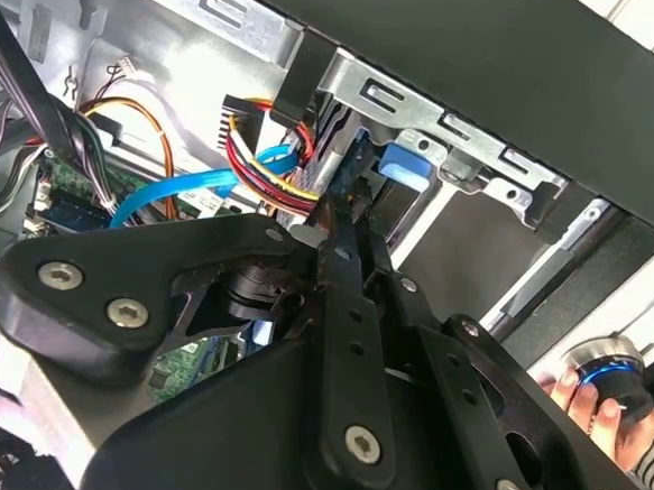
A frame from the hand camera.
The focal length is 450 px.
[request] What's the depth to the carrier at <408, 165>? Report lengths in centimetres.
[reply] The camera is 14.1 cm from the carrier at <408, 165>.
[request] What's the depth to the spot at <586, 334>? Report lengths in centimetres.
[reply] The camera is 39.9 cm from the spot at <586, 334>.
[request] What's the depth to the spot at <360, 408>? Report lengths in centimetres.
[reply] The camera is 6.8 cm from the spot at <360, 408>.
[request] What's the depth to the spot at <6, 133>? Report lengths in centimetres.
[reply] The camera is 23.4 cm from the spot at <6, 133>.
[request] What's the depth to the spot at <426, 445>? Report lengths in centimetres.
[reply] The camera is 7.7 cm from the spot at <426, 445>.
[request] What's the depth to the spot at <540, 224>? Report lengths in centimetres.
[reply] The camera is 14.5 cm from the spot at <540, 224>.
